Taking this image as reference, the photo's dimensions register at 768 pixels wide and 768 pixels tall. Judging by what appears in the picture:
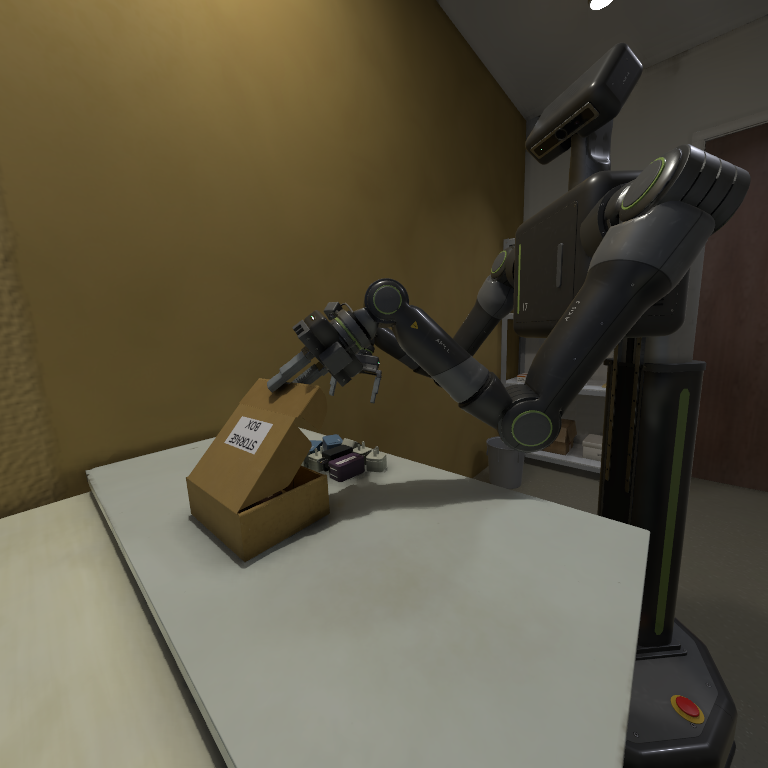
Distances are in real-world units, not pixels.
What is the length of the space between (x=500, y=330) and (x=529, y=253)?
1.72m

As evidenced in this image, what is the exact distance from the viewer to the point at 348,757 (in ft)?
0.66

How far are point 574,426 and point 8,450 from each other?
272.5cm

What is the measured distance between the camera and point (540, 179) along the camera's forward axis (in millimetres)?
2376

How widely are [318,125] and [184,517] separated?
1.22m

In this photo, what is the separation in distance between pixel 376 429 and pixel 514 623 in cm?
113.0

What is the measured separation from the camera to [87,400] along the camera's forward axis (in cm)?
68.4

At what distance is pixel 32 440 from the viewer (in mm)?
609

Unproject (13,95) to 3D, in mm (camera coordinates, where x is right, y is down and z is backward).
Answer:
(-663, -517, -576)

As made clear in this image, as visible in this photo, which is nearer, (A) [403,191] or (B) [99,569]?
(B) [99,569]

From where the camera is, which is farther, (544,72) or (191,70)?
(544,72)

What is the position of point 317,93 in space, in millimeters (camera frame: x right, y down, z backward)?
(-219, -957, -1060)

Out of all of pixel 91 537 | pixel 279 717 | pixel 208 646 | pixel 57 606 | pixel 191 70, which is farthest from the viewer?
pixel 191 70

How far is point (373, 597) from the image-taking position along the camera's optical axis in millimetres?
324

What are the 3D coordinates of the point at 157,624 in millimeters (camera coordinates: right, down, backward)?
(-235, 249, -333)

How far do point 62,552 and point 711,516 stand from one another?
249.4 cm

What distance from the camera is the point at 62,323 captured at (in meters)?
0.65

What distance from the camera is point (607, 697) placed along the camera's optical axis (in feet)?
0.75

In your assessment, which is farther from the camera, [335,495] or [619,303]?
[335,495]

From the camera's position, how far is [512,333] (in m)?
2.51

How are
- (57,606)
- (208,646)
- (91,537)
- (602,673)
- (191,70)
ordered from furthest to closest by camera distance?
1. (191,70)
2. (91,537)
3. (57,606)
4. (208,646)
5. (602,673)

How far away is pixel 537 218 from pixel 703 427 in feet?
7.25

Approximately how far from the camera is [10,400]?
57.9 cm
